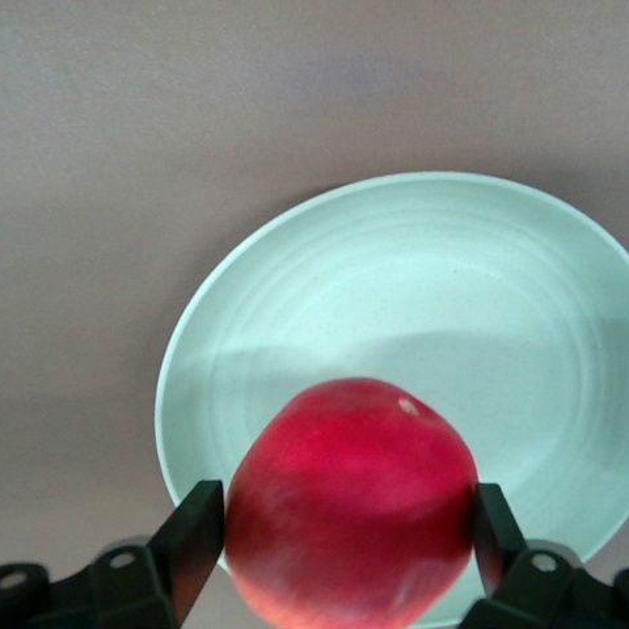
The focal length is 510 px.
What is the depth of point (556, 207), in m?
0.192
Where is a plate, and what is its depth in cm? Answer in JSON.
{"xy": [488, 303], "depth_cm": 22.6}
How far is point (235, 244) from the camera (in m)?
0.214
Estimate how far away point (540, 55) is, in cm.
19.9
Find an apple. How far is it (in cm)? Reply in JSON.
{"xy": [353, 513], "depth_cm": 13.3}
